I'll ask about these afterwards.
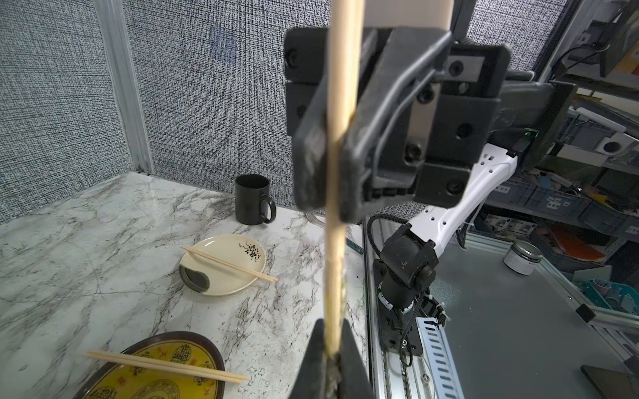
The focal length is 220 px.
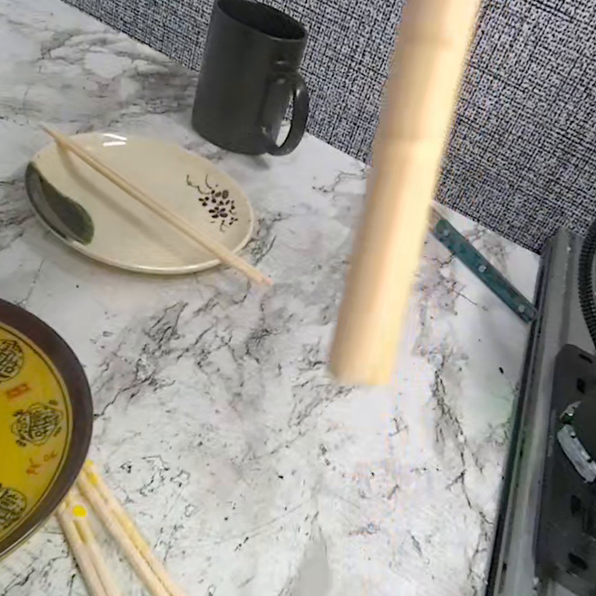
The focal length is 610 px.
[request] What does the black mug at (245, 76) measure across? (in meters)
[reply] 0.088 meters
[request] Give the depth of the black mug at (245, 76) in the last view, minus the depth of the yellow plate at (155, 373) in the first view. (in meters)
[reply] 0.210 meters
